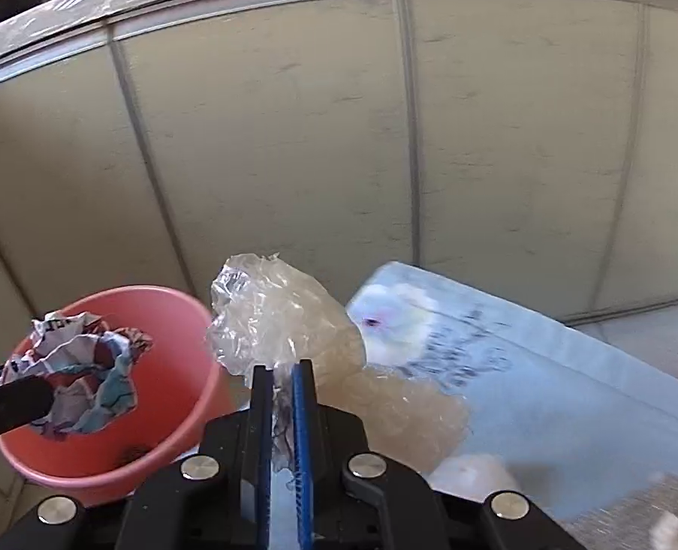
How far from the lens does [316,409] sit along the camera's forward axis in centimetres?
10.2

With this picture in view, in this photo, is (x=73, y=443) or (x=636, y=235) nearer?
(x=73, y=443)

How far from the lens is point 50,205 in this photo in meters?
0.673

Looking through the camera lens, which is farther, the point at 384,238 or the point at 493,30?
the point at 384,238

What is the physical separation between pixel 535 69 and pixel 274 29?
1.219ft

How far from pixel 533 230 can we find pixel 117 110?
2.284 ft

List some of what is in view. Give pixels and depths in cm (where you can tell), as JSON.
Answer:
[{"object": "clear crinkled plastic wrap", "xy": [278, 319]}, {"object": "light-blue tablecloth", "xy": [578, 401], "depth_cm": 28.8}]

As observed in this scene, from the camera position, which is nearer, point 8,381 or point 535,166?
point 8,381

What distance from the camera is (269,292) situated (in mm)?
145

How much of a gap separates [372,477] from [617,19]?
736 mm

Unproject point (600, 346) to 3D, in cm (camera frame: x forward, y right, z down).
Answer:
(31.2, 20.2, 5.5)

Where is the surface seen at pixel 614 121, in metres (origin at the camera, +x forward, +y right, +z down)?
(0.626, 0.455, -0.239)

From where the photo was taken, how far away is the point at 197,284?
792 millimetres

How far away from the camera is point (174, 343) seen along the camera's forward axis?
0.447 metres

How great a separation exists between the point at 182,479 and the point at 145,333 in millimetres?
413

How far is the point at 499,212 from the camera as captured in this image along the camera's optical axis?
0.728 metres

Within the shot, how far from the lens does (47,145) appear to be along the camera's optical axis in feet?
1.982

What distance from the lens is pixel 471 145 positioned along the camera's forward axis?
25.64 inches
